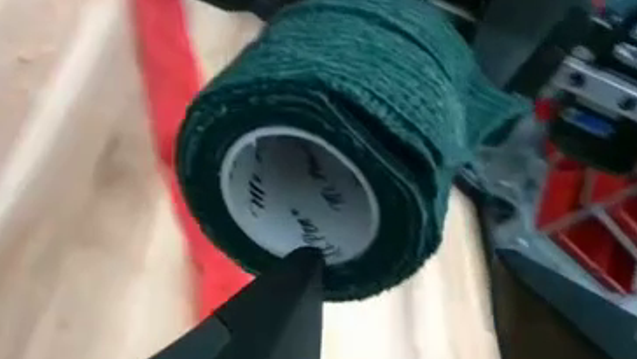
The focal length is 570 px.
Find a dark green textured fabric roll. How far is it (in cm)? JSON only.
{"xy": [336, 126], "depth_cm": 10.0}
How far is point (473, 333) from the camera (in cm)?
60.8
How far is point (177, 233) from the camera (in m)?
0.355
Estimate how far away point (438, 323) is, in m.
0.561
